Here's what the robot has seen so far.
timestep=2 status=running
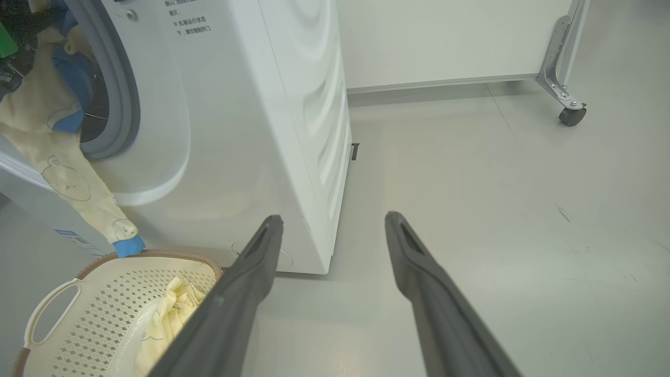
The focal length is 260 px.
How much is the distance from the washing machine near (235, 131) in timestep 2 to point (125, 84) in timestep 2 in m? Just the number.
0.123
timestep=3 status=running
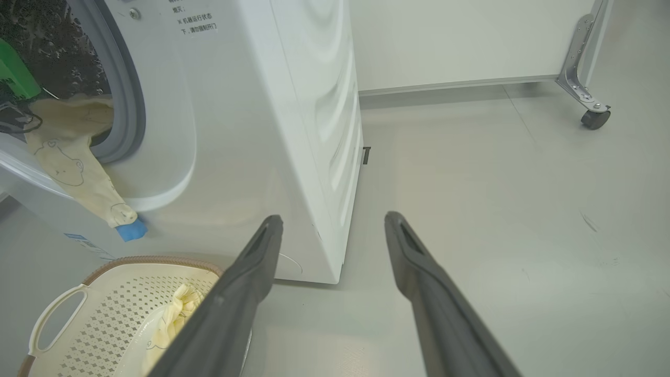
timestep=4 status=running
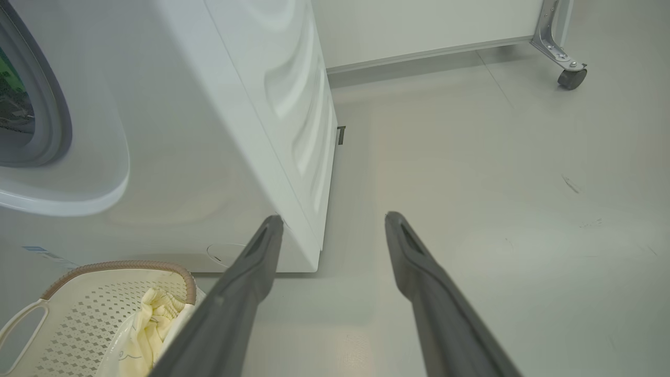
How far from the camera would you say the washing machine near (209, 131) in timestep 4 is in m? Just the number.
0.215
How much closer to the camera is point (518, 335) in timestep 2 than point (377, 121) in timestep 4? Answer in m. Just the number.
0.337
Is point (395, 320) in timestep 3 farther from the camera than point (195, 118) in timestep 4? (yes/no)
yes
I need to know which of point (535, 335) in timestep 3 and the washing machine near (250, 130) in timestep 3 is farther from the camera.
point (535, 335) in timestep 3
